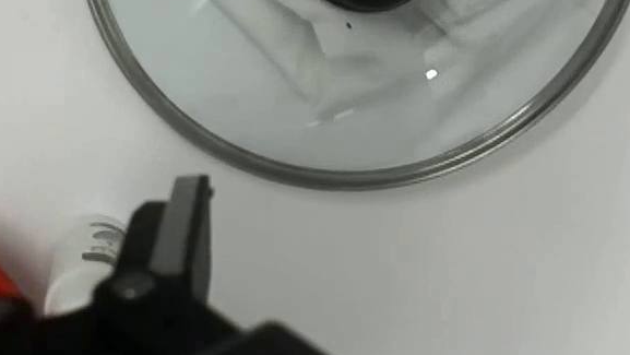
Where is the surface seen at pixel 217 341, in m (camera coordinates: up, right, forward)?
(-0.021, -0.012, 0.103)

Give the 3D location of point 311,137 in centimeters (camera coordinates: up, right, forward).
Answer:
(2.0, -0.2, 38.8)

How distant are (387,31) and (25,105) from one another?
16.9 cm

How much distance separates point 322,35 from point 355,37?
14 millimetres

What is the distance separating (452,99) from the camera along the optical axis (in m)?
0.385

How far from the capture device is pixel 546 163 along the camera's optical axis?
415 mm

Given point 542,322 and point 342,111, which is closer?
point 342,111

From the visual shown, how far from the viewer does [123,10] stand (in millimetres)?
357

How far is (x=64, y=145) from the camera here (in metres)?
0.372

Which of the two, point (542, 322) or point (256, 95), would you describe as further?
point (542, 322)

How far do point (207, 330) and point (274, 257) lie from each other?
0.997 feet

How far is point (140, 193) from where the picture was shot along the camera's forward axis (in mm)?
386

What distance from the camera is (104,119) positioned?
371 mm

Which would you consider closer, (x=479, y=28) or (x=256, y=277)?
(x=479, y=28)

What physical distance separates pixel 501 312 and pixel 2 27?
291 mm

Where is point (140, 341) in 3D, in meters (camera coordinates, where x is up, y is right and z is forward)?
(-0.021, -0.023, 0.106)

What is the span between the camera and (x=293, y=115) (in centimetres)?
38.4

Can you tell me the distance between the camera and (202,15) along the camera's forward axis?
363 mm

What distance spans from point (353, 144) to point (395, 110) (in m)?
0.027

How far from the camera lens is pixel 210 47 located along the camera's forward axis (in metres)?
0.369

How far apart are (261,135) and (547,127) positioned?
145 millimetres
